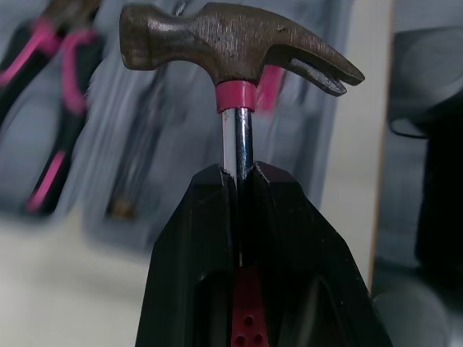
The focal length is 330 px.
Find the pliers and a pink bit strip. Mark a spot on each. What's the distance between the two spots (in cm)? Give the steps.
Pliers: at (63, 30), depth ≈ 17.8 cm
Pink bit strip: at (233, 94), depth ≈ 9.6 cm
Difference across the image ≈ 10.1 cm
Depth difference = 17.8 − 9.6 = 8.2 cm
Straight-line distance = √(difference across the image² + depth difference²) = √(10.1² + 8.2²) = 13.0 cm
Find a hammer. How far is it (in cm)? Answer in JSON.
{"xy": [229, 39], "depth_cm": 9.7}
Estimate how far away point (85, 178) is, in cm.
16.3
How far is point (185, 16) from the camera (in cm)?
9.9
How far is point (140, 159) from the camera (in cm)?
17.5
